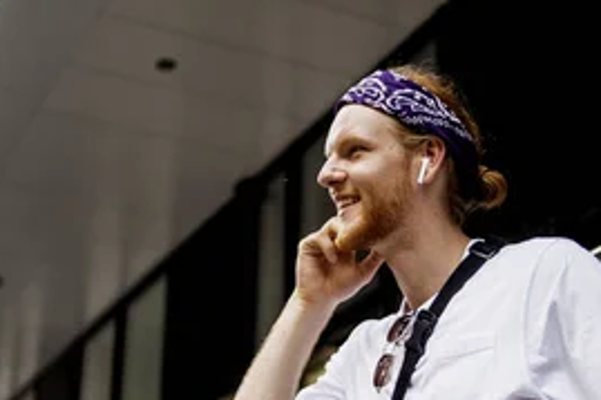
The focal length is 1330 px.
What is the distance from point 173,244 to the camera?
24.5 feet

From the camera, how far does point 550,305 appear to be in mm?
1499

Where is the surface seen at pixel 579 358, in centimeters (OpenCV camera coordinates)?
(31, 18, 146)

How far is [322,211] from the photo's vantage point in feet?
20.4

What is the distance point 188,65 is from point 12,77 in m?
0.73

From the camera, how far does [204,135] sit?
6178 mm

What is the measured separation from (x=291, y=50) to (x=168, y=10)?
56cm

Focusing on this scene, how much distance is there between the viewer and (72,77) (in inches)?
222

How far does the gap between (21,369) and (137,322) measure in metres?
2.08

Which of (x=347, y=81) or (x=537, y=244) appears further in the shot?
(x=347, y=81)

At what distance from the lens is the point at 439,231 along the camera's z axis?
1797 millimetres

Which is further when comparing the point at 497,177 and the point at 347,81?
the point at 347,81

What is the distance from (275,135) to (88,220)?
4.73ft

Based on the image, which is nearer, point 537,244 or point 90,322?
point 537,244

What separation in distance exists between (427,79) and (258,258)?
4645 millimetres

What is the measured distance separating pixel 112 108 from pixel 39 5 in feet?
3.05

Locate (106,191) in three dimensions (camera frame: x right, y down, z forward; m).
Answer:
(-0.98, -0.04, 6.78)

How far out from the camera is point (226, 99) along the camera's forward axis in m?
5.85

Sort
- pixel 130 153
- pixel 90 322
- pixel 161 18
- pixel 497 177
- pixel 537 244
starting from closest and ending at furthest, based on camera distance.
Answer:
pixel 537 244
pixel 497 177
pixel 161 18
pixel 130 153
pixel 90 322

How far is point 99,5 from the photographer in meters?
5.11

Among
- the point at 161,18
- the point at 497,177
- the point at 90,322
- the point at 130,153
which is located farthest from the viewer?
the point at 90,322

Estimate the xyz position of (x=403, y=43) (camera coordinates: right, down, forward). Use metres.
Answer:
(0.42, -0.63, 5.41)

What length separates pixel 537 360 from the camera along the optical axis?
1.47 meters
